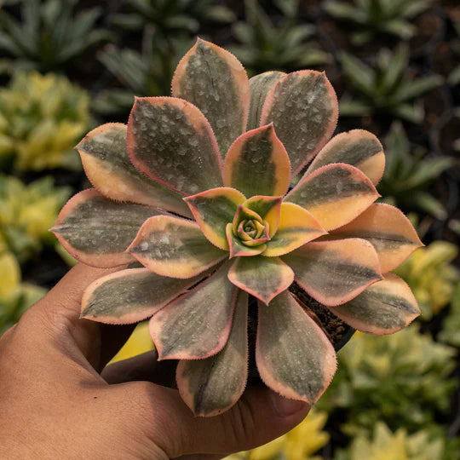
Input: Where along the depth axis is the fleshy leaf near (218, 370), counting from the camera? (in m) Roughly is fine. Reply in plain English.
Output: The fleshy leaf near (218, 370) is at a depth of 0.33 metres.
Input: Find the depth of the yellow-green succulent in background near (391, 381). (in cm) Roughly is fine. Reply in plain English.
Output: From the viewpoint of this photo, the yellow-green succulent in background near (391, 381) is 58 centimetres away.
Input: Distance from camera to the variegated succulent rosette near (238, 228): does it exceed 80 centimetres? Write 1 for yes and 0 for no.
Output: 0
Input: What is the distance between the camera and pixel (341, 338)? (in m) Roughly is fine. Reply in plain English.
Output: Pixel (341, 338) sits 0.37 metres from the camera.
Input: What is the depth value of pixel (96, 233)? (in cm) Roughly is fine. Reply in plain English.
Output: In this image, the depth of pixel (96, 233) is roughly 34 centimetres.
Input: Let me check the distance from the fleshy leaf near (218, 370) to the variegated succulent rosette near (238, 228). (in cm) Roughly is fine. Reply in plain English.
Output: The fleshy leaf near (218, 370) and the variegated succulent rosette near (238, 228) are 5 centimetres apart.
